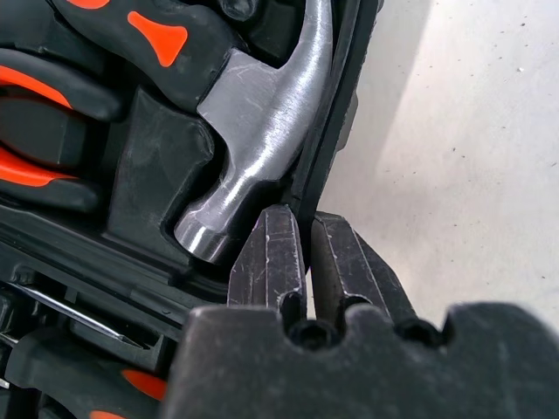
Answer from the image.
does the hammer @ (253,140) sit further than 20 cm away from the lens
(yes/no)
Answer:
No.
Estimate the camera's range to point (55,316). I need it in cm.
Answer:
14 cm or so.
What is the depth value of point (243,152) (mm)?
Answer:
107 mm from the camera.
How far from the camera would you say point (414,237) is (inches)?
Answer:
It's about 6 in away.
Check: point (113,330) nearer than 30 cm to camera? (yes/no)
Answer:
Yes.
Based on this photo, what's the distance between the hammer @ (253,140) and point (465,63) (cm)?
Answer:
Roughly 9 cm.
